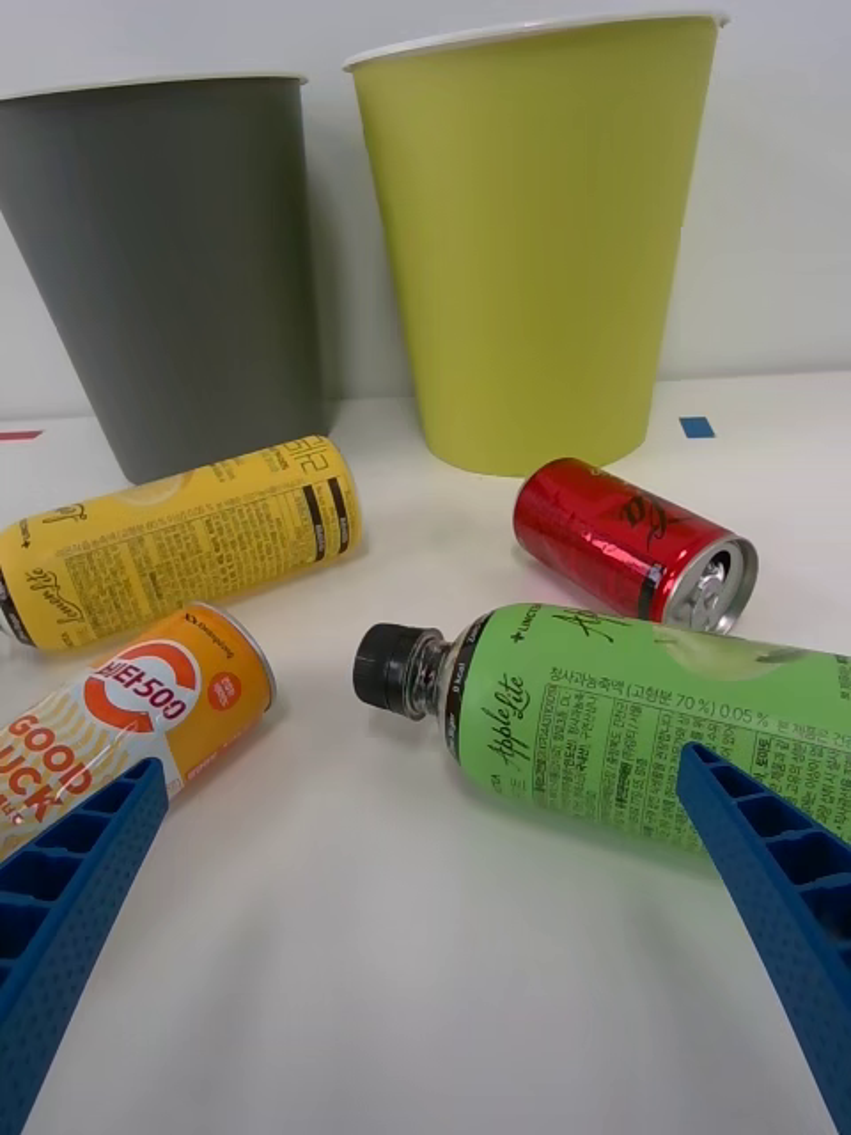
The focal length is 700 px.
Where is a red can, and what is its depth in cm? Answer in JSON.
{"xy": [630, 550], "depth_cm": 28.2}
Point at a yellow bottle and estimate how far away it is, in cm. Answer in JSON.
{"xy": [84, 573], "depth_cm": 30.1}
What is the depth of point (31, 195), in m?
0.364
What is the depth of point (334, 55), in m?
0.451
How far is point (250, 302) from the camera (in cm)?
42.4
